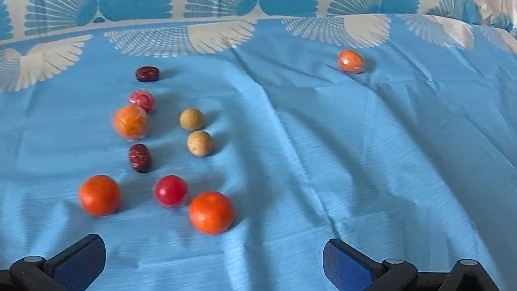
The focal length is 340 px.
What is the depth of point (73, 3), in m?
0.511
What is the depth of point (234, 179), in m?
0.319
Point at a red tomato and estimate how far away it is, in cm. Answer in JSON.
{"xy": [171, 191], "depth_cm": 28.6}
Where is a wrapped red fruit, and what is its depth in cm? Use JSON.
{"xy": [142, 100], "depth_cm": 38.3}
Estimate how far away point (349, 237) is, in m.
0.265
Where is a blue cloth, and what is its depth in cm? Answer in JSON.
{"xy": [352, 174], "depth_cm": 31.7}
